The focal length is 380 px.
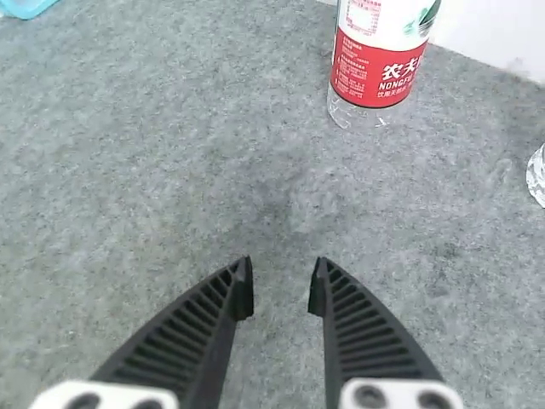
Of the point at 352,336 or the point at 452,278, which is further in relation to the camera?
the point at 452,278

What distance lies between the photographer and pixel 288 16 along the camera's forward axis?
0.38 meters

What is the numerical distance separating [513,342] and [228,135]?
0.25 m

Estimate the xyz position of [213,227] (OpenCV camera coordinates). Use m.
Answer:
(-0.049, 0.017, 0.277)

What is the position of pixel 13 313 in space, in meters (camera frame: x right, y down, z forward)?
(-0.175, 0.071, 0.251)

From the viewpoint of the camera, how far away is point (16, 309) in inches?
9.94

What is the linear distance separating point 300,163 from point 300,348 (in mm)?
137

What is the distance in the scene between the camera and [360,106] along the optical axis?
0.908ft

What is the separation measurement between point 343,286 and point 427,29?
18.5 centimetres

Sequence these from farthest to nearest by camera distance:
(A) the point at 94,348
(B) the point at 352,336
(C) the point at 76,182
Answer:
(C) the point at 76,182, (A) the point at 94,348, (B) the point at 352,336

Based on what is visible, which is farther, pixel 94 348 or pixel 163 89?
pixel 163 89

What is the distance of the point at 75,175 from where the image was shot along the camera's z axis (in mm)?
301

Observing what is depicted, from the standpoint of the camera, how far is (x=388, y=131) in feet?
1.03

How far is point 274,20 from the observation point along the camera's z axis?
1.250ft

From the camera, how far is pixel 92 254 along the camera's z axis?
0.27 metres

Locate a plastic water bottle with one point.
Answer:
(383, 51)

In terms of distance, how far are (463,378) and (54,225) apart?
0.29 metres

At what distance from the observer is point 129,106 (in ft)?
1.09
